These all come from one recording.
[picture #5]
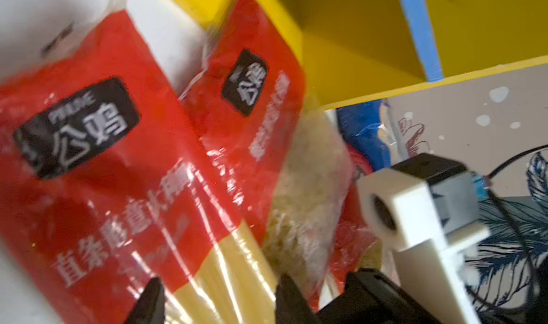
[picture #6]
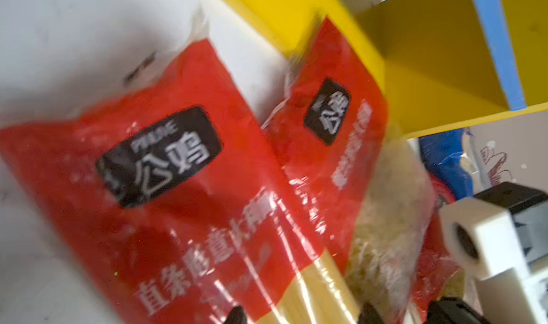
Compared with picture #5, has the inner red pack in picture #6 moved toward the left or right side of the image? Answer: right
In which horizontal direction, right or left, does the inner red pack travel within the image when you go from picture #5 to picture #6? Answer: right
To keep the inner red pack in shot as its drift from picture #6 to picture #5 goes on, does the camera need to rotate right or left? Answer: left
